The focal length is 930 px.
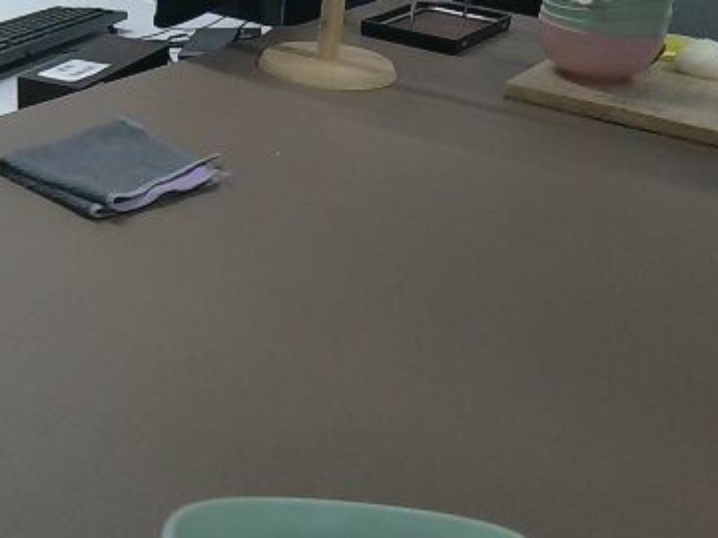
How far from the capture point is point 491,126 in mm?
879

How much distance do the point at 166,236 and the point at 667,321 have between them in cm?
31.4

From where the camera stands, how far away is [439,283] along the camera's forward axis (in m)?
0.587

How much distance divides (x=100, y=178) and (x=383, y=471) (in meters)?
0.331

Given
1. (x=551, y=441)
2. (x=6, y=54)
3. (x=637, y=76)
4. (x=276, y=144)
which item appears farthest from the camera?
(x=6, y=54)

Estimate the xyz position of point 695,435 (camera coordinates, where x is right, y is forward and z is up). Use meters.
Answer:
(0.163, 0.476, -0.080)

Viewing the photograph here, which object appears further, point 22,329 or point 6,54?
point 6,54

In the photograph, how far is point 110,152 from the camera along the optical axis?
2.251 feet

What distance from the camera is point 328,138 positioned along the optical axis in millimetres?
802

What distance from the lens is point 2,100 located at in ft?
3.479

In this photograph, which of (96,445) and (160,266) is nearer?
(96,445)

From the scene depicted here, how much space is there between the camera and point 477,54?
113.1 cm

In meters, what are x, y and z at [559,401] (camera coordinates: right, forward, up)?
(0.101, 0.487, -0.066)

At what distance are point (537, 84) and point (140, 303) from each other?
59.2cm

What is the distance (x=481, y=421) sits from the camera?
46.3 cm

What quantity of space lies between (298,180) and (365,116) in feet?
0.605

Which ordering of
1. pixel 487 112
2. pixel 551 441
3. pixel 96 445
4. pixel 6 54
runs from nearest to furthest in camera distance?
pixel 96 445
pixel 551 441
pixel 487 112
pixel 6 54

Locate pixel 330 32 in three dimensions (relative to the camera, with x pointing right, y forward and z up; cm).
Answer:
(-3.1, 100.0, 25.9)

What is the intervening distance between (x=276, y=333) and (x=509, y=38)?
828 millimetres

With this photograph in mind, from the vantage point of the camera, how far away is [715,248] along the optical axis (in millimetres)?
684

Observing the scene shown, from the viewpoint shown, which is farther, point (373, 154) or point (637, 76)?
point (637, 76)

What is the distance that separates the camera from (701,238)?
0.699m

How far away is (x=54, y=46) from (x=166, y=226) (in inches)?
29.25
